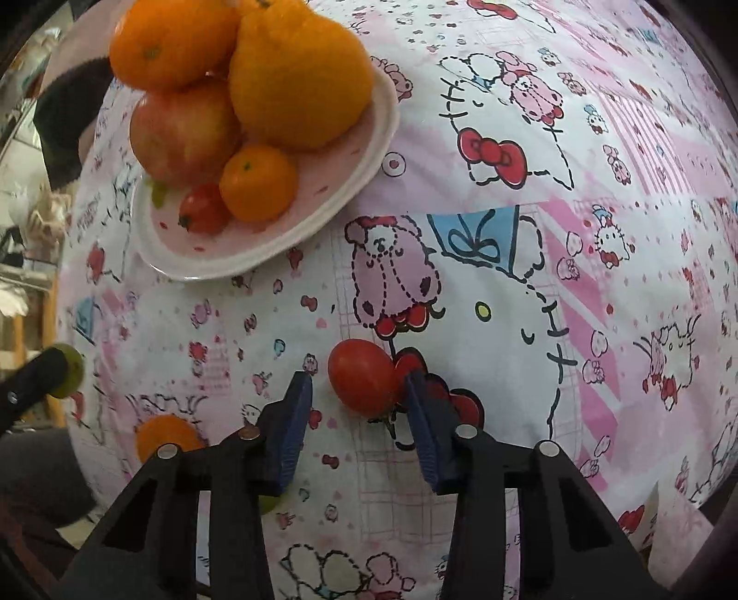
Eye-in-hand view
Input: I want to know how far the point at x=413, y=132 is from the camera.
Output: about 14.5 cm
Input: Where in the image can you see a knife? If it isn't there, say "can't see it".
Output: can't see it
Input: need distance the point at x=415, y=88 to the point at x=283, y=482
Output: about 21.8 cm
Input: Check which of the red tomato at pixel x=362, y=376 and the point at x=243, y=276 is farther from the camera. If it isn't there, say "can't see it".
Output: the point at x=243, y=276
